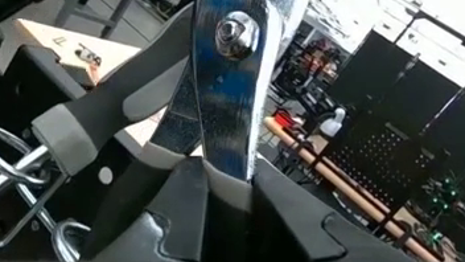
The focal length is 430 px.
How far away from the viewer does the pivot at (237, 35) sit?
4 in.
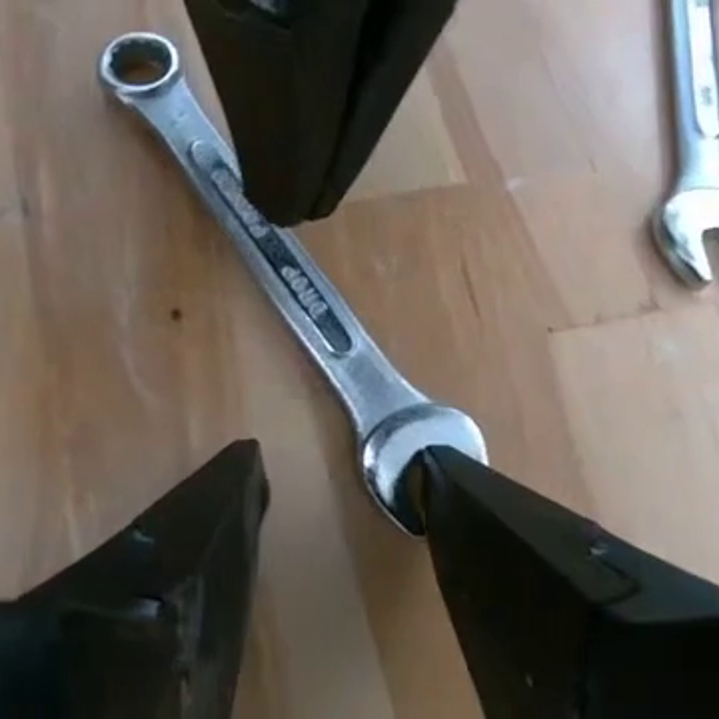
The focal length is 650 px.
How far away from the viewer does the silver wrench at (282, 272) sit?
4 in.
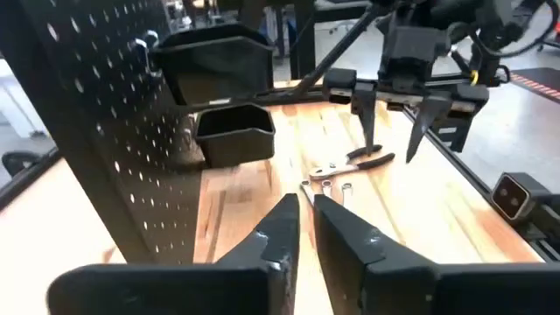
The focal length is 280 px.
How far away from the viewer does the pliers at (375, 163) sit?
18 in.
